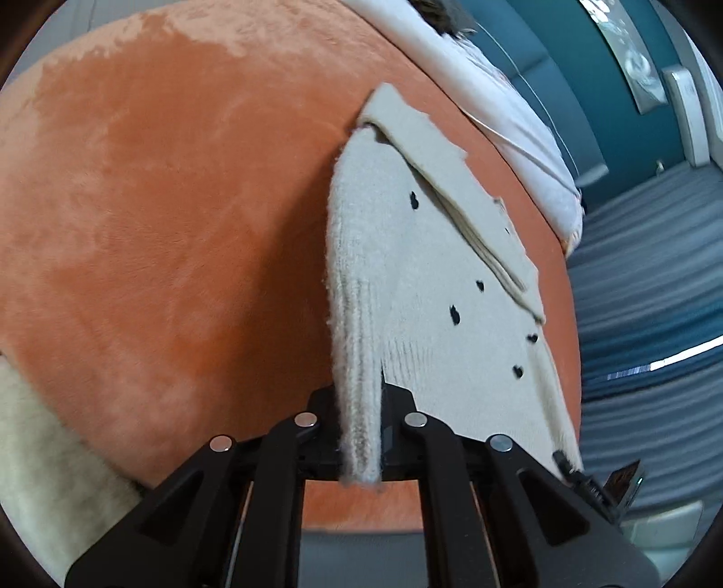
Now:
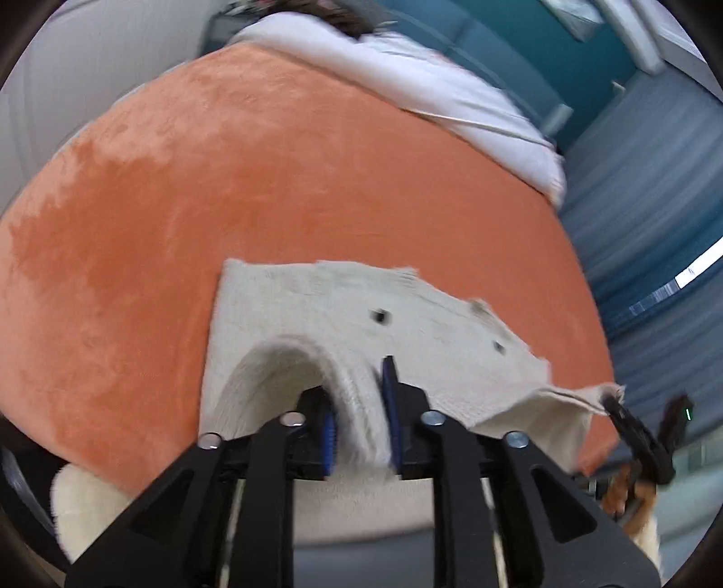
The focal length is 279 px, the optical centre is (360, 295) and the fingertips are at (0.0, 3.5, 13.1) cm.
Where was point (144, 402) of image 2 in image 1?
[122, 296]
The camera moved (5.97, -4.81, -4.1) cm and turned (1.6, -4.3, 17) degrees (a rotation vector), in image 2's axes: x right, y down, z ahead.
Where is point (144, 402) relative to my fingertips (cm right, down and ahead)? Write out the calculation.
Same point in image 1: (122, 296)
Lens distortion: too large to triangulate
Depth ~ 17.7 cm
Right of the camera ~ -19.2 cm
Down from the camera ~ 9.4 cm
From the fingertips = (right, down, depth) - fingertips = (-19.2, 9.4, 17.7) - (0.0, 3.5, 13.1) = (-19.2, 5.9, 4.6) cm
Is that point where the fingertips would close? no
